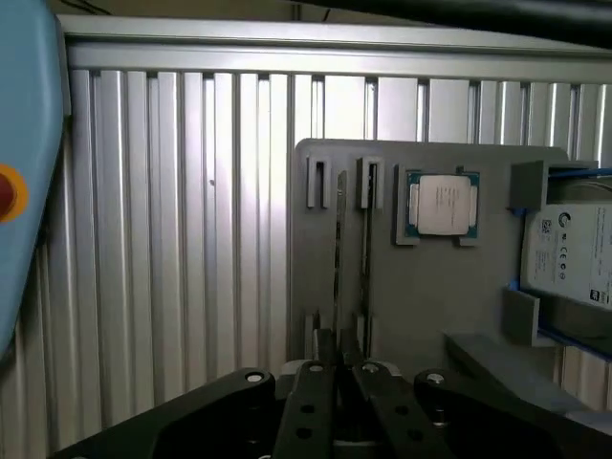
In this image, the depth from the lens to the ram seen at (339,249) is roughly 28 cm.
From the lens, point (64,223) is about 27 cm away.
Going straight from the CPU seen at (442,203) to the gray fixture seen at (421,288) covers 7 cm.
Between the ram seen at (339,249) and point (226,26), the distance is 18 cm.
